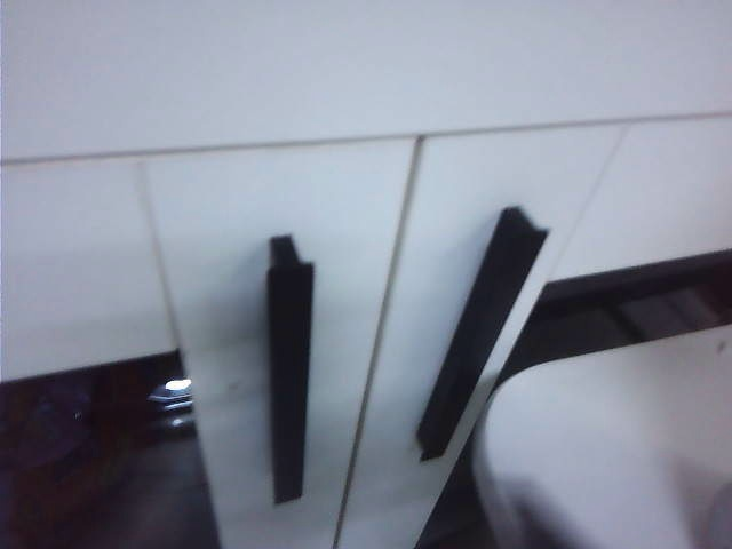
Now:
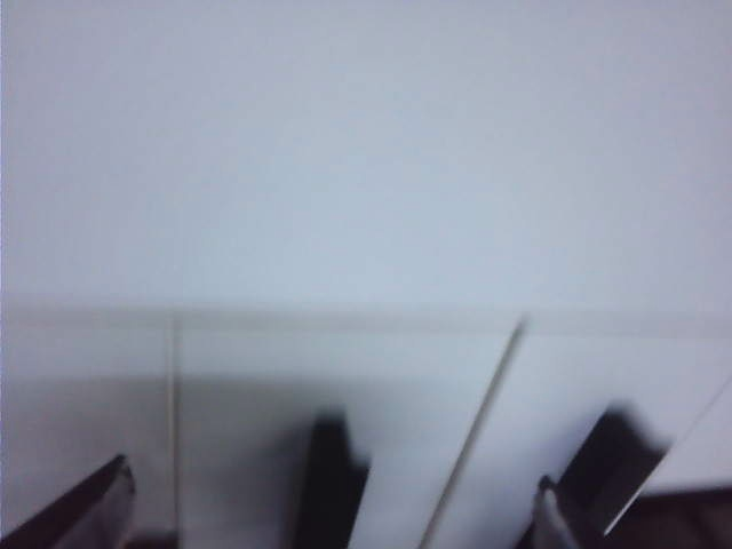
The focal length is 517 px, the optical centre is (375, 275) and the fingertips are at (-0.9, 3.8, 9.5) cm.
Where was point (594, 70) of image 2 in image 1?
out of view
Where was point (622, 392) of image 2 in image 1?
[513, 199]
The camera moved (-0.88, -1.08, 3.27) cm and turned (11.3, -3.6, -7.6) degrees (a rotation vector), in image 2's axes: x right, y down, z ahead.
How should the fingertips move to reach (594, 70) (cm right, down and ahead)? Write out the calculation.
Same point in image 1: out of view, so can't triangulate
Depth: about 7.7 cm
Right of the camera = (x - centre x) * depth / focal length = (594 - 375) * 7.7 / 517 = 3.3 cm
Down from the camera = (y - centre y) * depth / focal length = (70 - 275) * 7.7 / 517 = -3.1 cm
From the fingertips = (right, down, depth) - fingertips = (3.3, -3.1, 7.7) - (-0.9, 3.8, 9.5) = (4.2, -6.9, -1.8) cm
Is that point where the fingertips would close? no
